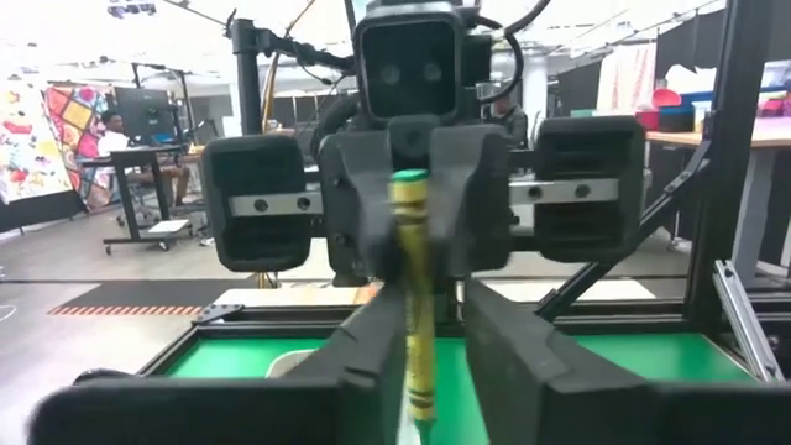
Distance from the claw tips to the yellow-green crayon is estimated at 1.2 inches.
